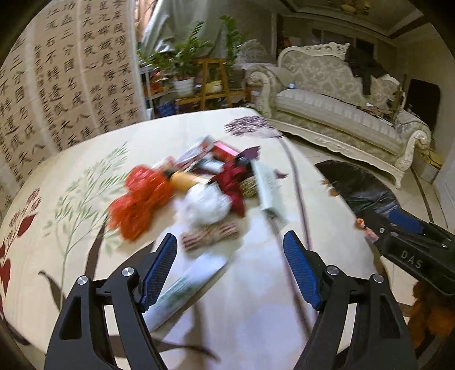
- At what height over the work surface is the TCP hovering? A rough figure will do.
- about 30 mm
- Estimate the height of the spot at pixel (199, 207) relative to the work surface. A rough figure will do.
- about 36 mm
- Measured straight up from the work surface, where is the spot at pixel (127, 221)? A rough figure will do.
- about 22 mm
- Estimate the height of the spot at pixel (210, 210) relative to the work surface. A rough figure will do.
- about 34 mm
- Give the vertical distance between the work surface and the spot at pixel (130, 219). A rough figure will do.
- about 21 mm
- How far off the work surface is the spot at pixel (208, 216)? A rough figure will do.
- about 30 mm
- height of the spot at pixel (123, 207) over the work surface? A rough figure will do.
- about 32 mm
